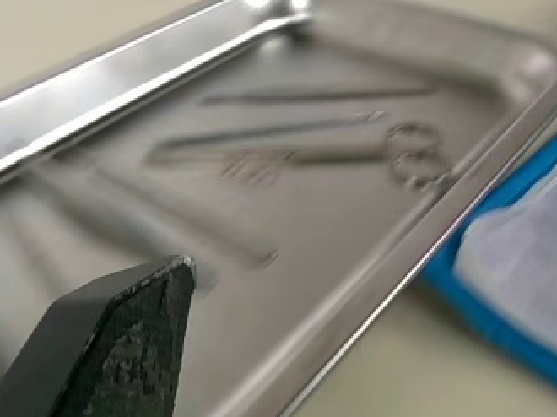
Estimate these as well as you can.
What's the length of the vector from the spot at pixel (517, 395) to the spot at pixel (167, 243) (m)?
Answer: A straight line from the spot at pixel (517, 395) to the spot at pixel (167, 243) would be 0.132 m long.
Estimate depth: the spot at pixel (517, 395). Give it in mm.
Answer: The z-distance from the camera to the spot at pixel (517, 395) is 188 mm.
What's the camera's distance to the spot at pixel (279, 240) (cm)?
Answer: The spot at pixel (279, 240) lies at roughly 24.5 cm from the camera.
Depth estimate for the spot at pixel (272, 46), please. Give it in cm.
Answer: In this image, the depth of the spot at pixel (272, 46) is roughly 37.0 cm.
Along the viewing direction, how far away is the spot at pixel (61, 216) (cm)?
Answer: Looking through the camera, the spot at pixel (61, 216) is about 26.7 cm away.
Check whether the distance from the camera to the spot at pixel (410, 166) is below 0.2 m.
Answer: nope
